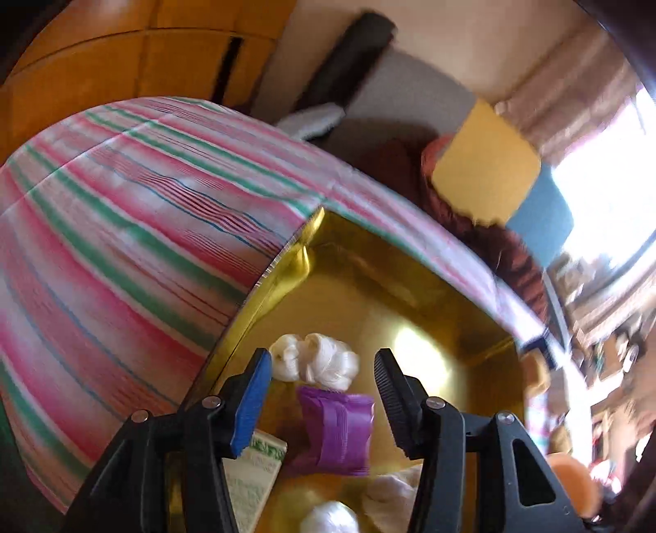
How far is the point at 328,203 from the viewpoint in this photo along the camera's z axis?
1.001 ft

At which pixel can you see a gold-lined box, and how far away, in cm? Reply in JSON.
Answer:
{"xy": [414, 311], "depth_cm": 25.8}

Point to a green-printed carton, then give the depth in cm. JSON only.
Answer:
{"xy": [254, 471], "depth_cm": 9.7}

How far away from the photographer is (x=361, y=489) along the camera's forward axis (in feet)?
0.443

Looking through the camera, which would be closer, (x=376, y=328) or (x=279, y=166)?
(x=376, y=328)

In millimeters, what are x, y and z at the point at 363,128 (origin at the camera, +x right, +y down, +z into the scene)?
(146, -564, 766)

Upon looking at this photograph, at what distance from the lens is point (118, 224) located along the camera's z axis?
6.64 inches

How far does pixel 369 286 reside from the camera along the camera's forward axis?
249mm

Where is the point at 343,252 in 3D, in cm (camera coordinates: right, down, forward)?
(2.1, -3.3, 24.7)

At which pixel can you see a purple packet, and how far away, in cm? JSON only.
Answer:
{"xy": [338, 434], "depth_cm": 12.1}

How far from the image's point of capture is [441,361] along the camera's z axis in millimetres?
234

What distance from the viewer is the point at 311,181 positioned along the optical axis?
1.056 feet

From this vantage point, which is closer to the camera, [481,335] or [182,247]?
[182,247]

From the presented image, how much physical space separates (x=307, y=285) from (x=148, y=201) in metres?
0.183

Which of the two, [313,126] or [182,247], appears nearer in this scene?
[182,247]

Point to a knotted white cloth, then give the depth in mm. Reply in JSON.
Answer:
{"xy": [315, 361], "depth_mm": 136}

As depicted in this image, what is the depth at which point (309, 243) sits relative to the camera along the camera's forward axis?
0.240 metres

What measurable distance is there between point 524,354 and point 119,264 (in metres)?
0.566

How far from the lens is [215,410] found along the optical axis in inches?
2.71

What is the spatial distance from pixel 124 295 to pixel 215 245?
0.299 ft

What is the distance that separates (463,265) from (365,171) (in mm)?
441
